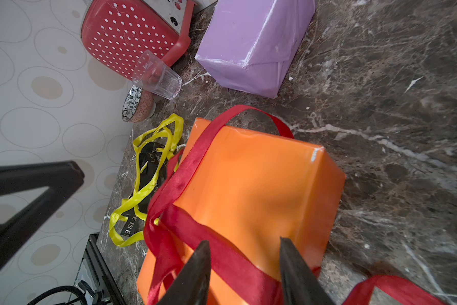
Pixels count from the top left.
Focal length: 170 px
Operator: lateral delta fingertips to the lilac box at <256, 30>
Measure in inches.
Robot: 0.5 to the right
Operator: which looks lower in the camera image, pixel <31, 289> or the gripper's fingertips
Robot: pixel <31, 289>
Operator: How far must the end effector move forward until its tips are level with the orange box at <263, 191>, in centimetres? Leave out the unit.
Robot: 2.9
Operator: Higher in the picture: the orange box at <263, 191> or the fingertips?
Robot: the orange box at <263, 191>
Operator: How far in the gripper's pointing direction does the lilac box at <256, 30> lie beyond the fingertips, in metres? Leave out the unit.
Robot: 0.186
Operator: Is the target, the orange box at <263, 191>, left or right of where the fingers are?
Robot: right
